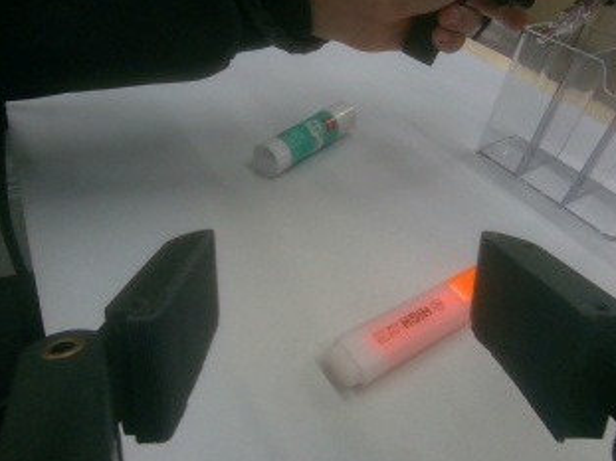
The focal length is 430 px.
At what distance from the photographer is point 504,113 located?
331mm

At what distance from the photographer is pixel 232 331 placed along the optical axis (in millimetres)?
218

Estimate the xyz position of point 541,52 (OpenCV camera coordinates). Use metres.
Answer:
(0.158, -0.121, 0.290)

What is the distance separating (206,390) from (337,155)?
0.209m

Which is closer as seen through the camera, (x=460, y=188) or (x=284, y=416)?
(x=284, y=416)

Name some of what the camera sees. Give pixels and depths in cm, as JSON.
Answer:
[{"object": "green-and-white glue stick", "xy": [304, 137], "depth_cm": 31.7}, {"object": "highlighter", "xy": [401, 325], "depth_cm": 21.1}]

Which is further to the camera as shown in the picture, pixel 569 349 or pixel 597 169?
pixel 597 169

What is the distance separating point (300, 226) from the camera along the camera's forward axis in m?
0.278

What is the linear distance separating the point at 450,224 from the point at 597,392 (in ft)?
0.756

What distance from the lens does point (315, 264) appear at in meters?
0.256

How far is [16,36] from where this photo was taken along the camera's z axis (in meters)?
0.239

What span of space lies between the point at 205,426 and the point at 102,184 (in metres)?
0.183

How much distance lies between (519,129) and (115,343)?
33.2cm

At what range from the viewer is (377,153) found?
0.348 metres

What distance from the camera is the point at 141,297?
7.2 cm

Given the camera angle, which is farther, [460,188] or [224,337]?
[460,188]

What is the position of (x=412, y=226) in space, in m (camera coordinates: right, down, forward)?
(0.070, -0.003, 0.288)

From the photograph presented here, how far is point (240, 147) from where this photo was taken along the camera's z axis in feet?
1.102
